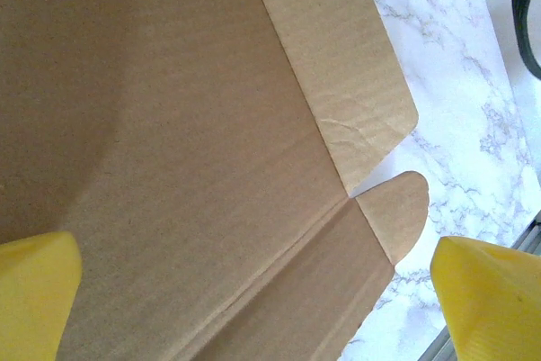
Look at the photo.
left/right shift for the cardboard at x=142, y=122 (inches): left by 1.6
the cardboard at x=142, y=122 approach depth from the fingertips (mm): 44
